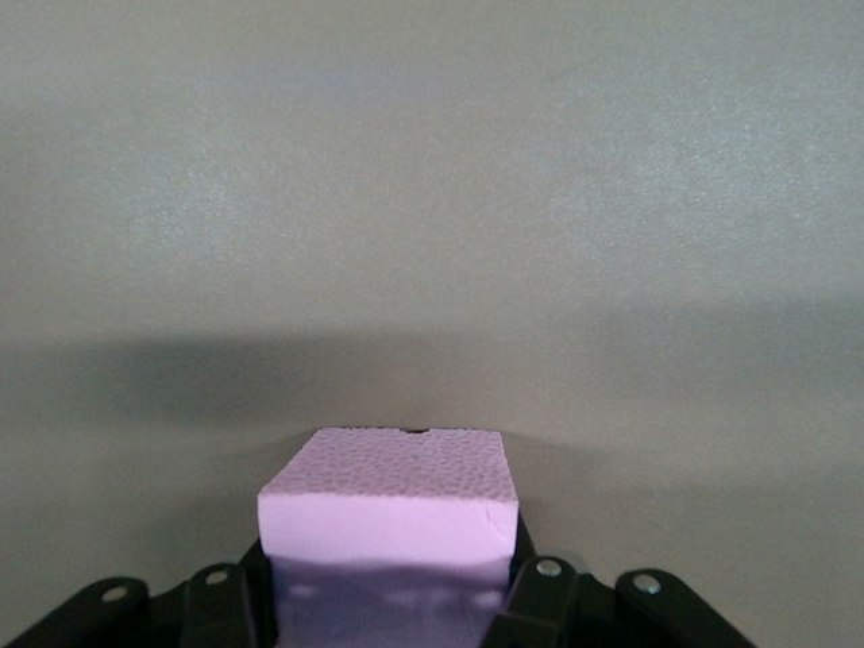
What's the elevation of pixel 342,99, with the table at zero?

0.0 cm

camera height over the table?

17.0 cm

